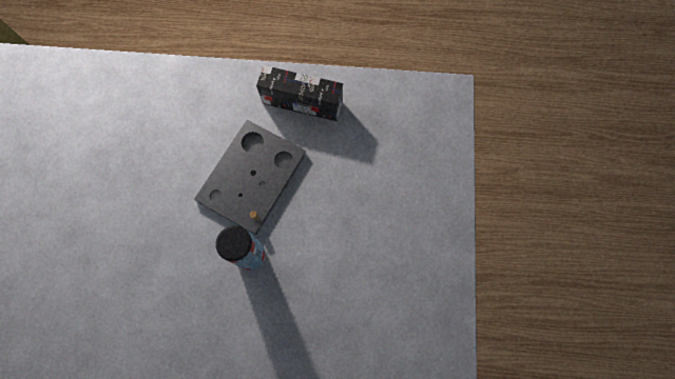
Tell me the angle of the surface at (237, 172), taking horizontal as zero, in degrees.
0°

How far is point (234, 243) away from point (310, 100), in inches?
11.5 in

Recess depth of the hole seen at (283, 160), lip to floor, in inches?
0.4 in

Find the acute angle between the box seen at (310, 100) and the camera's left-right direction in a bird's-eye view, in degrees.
14°

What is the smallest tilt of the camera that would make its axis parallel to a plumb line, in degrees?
16°

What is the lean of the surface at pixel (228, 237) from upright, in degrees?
89°

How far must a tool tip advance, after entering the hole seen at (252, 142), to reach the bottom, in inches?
0.6 in

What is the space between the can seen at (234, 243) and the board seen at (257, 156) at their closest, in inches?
0.3 in

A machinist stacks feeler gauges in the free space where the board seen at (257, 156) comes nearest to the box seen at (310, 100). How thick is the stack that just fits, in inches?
1.8 in

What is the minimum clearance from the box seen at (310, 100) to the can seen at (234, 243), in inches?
10.0 in

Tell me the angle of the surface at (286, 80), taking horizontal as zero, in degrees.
0°

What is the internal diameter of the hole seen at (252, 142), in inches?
1.6 in

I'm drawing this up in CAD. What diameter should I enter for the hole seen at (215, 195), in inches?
0.9 in

